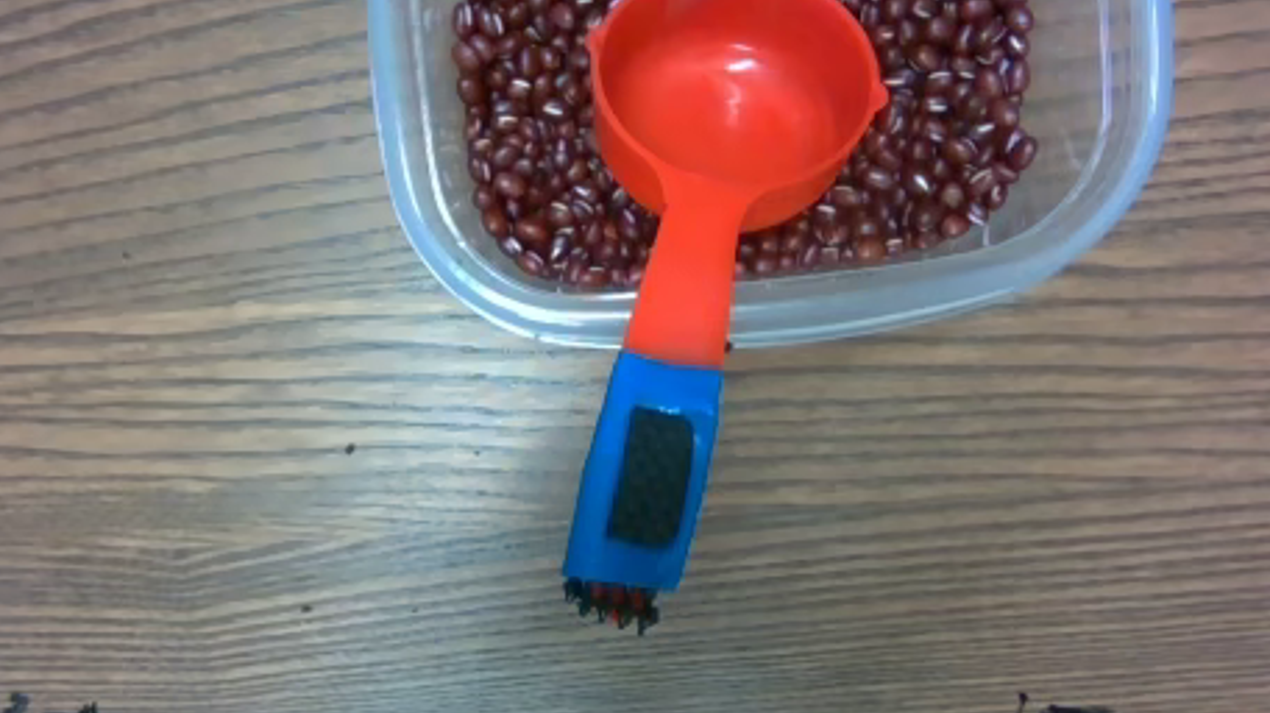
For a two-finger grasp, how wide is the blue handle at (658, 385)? The blue handle at (658, 385): about 2.2 centimeters.
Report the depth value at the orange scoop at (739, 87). About 22.5 centimeters from the camera.
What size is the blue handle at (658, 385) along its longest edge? My estimate is 4.3 centimeters.
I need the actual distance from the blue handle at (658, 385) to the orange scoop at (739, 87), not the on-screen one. I get 9.4 centimeters.
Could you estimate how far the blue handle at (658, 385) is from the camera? Maybe 17.7 centimeters.
